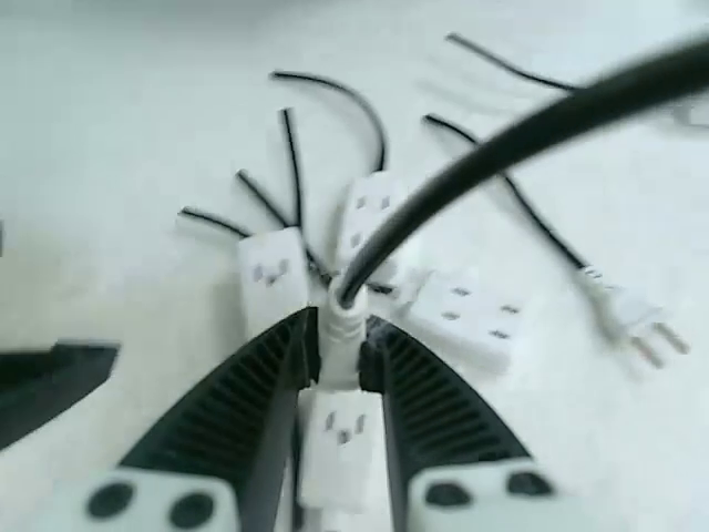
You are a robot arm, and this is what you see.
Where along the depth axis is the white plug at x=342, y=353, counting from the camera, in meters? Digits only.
0.13
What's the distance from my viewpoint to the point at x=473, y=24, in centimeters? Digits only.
33
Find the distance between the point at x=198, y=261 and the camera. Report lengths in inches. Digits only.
11
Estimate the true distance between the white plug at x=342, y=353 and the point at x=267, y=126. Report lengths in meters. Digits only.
0.22
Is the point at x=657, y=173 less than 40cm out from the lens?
Yes.
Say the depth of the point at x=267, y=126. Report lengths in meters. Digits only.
0.31
